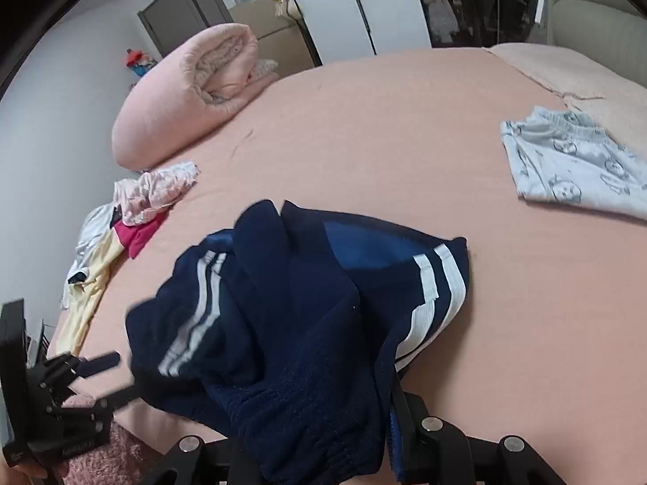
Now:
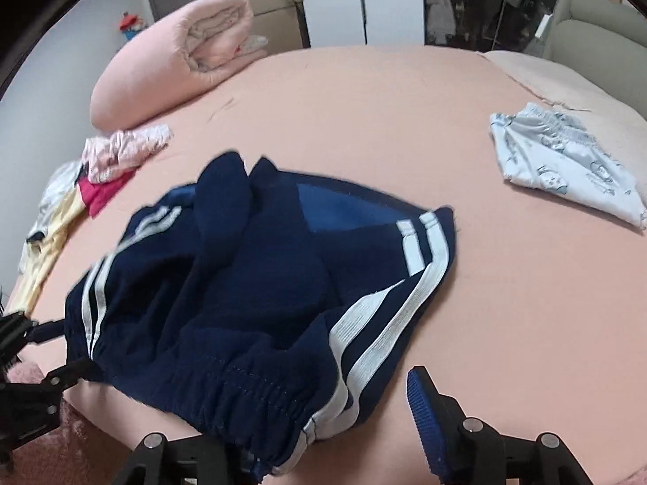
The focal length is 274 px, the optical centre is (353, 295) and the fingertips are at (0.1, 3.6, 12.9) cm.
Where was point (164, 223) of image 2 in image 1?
[214, 267]
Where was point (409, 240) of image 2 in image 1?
[425, 274]
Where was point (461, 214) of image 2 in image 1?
[476, 239]
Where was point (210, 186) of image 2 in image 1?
[250, 234]
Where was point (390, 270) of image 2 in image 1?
[410, 304]
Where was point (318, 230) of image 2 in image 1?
[348, 266]
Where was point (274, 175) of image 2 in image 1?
[300, 216]
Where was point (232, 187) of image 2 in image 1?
[270, 234]
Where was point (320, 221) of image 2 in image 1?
[348, 257]
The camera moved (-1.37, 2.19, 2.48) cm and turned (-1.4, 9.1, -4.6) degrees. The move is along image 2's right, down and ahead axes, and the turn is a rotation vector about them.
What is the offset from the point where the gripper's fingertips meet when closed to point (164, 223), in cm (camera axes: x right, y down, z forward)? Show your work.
In image 1: (214, 267)
Lens distortion: too large to triangulate
Estimated depth ≈ 20.9 cm
Right of the camera ≈ -18.0 cm
Down from the camera ≈ -6.9 cm
Offset = (right, down, depth) - fingertips = (-18.0, -6.9, 20.9) - (0.1, 3.6, 12.9) = (-18.1, -10.5, 8.0) cm
Between the fingers? no
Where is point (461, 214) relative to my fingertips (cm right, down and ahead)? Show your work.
In image 1: (476, 239)
Lens distortion: too large to triangulate
Estimated depth ≈ 22.2 cm
Right of the camera ≈ 9.7 cm
Down from the camera ≈ -7.2 cm
Offset = (right, down, depth) - fingertips = (9.7, -7.2, 22.2) - (0.1, 3.6, 12.9) = (9.6, -10.8, 9.3) cm
Between the fingers? no
